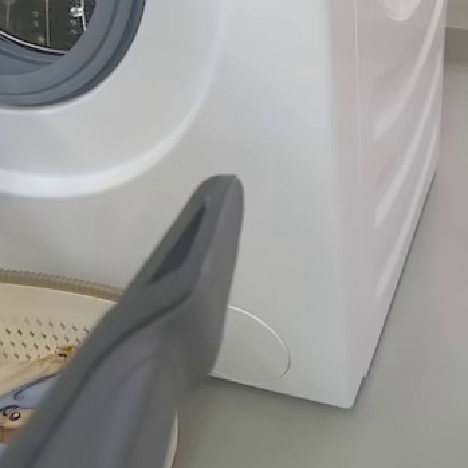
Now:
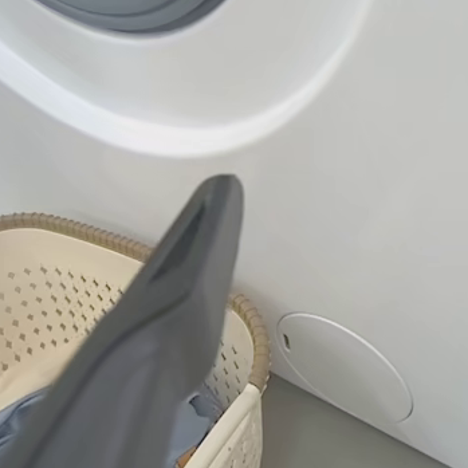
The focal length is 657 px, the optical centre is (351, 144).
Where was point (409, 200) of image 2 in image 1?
[260, 195]
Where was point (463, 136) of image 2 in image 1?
[287, 143]
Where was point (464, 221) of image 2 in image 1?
[299, 202]
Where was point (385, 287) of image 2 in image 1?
[254, 265]
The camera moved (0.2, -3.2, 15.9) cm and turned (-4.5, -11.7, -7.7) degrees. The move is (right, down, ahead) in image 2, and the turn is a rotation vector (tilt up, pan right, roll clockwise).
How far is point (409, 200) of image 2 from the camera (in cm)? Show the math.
Match in image 1: (260, 195)
Lens distortion: small
Without the rotation = (260, 195) rotated by (4.5, 11.7, 7.7) degrees = (392, 140)
Shift in y = 140 - 200 = -60 px
Pixels from centre = 140 - 144 = -4 px
Depth = (focal length * move down - pixels from centre * move ahead) / shift = (657 * (-3.2) - (-4) * 15.9) / (-60) = (-2102.4 - (-63.6)) / (-60) = -2038.8 / (-60) = 34.0 cm
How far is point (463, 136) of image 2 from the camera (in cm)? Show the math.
Match in image 1: (287, 143)
Lens distortion: small
Without the rotation = (287, 143) rotated by (4.5, 11.7, 7.7) degrees = (426, 92)
Shift in y = 92 - 136 = -44 px
Pixels from centre = 92 - 144 = -52 px
Depth = (focal length * move down - pixels from centre * move ahead) / shift = (657 * (-3.2) - (-52) * 15.9) / (-44) = (-2102.4 - (-826.8)) / (-44) = -1275.6 / (-44) = 29.0 cm
